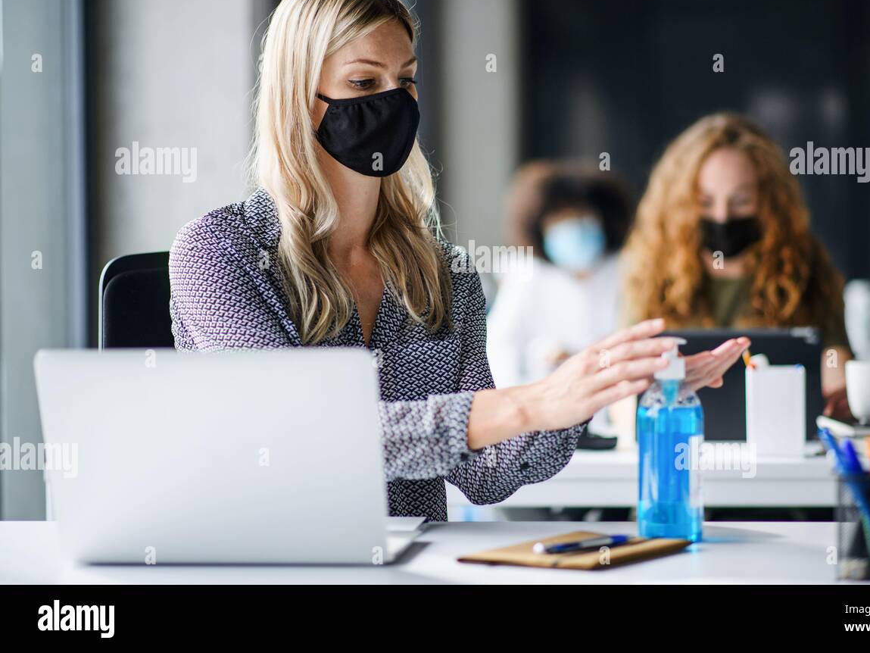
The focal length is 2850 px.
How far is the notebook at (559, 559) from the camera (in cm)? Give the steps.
Opposite edges: (469, 553), (676, 553)
Real size ≈ 20.9 cm
Size in pixels = 676 - 469 = 207 px
Distance = focal length * real size / size in pixels = 2850 * 20.9 / 207 = 287.8 cm
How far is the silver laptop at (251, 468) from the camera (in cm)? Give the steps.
Opposite edges: (54, 523), (421, 520)
Real size ≈ 36.3 cm
Size in pixels = sqrt((421 - 54)^2 + (523 - 520)^2) = 367 px
Distance = focal length * real size / size in pixels = 2850 * 36.3 / 367 = 281.9 cm
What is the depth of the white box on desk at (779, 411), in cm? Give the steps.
Opposite edges: (775, 365), (775, 458)
Real size ≈ 11.6 cm
Size in pixels = 458 - 365 = 93 px
Distance = focal length * real size / size in pixels = 2850 * 11.6 / 93 = 355.5 cm
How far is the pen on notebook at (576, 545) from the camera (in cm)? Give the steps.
Opposite edges: (532, 550), (631, 539)
Real size ≈ 10.1 cm
Size in pixels = sqrt((631 - 532)^2 + (550 - 539)^2) = 100 px
Distance = focal length * real size / size in pixels = 2850 * 10.1 / 100 = 287.9 cm
